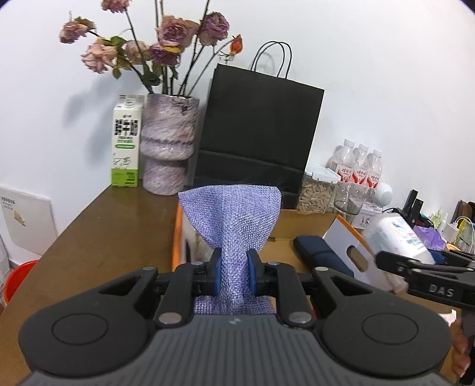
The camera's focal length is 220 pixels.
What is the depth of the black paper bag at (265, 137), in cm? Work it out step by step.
Real size ≈ 25.1 cm
Opposite edges: (203, 123), (310, 148)
Size in pixels = √((310 - 203)² + (148 - 123)²) = 110 px
Distance = focal length × real size / size in pixels = 220 × 25.1 / 110 = 50.2 cm
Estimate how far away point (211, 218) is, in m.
0.16
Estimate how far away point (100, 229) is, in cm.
35.8
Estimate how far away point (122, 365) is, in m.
0.04
